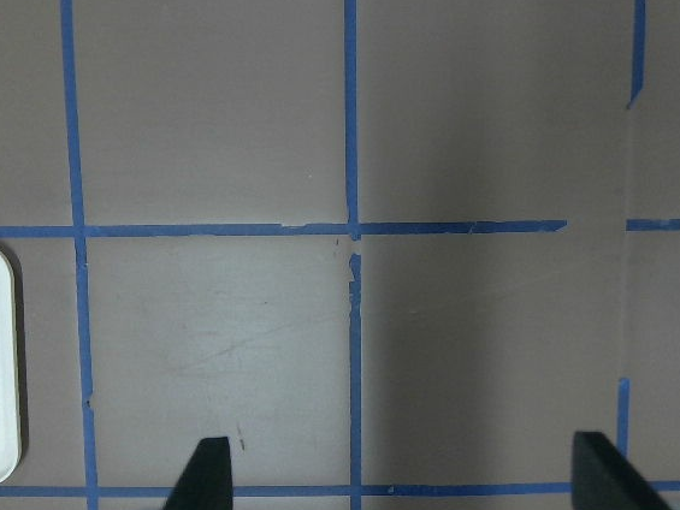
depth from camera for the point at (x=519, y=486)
About 50.8 centimeters
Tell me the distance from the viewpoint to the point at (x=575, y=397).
About 49.8 centimeters
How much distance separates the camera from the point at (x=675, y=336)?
About 48.9 centimeters
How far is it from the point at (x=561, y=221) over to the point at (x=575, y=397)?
About 15.9 centimeters
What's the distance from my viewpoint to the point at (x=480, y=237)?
About 48.5 centimeters
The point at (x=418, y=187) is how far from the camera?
About 48.2 centimeters
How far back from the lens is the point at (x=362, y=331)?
About 49.7 centimeters
